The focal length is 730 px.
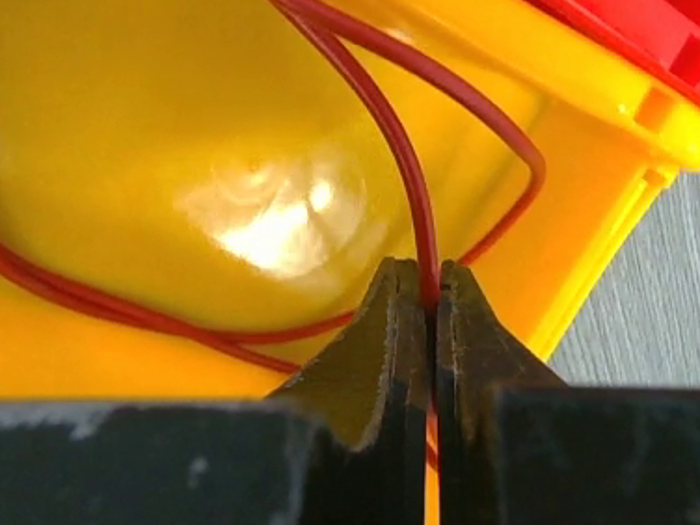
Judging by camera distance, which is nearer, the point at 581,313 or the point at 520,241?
the point at 520,241

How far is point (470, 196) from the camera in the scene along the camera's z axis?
19.7 centimetres

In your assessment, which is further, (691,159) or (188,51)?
(188,51)

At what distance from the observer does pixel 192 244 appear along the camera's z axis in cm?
18.6

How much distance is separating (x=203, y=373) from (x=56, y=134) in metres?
0.07

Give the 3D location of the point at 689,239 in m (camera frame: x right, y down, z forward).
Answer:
(0.113, -0.007, 0.233)

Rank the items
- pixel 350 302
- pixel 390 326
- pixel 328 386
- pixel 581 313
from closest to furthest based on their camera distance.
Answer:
pixel 328 386
pixel 390 326
pixel 350 302
pixel 581 313

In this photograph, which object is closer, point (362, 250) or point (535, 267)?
point (535, 267)

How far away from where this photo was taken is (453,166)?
0.19 m

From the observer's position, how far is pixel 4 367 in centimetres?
17.0

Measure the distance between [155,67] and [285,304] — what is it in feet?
0.23

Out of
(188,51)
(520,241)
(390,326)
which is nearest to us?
(390,326)

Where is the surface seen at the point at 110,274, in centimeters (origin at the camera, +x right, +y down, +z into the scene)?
(-5.7, 0.3, 18.5)

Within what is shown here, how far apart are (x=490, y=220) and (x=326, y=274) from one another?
0.05 m

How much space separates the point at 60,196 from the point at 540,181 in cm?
11.3

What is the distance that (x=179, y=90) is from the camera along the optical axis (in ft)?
0.55

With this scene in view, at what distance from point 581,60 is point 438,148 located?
8.3cm

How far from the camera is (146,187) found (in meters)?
0.18

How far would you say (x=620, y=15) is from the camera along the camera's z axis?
10.2cm

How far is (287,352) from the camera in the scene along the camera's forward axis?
0.680ft

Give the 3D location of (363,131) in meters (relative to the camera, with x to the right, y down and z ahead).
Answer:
(0.004, -0.033, 0.183)

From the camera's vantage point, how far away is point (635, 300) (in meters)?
0.24

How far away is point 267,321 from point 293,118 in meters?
0.06
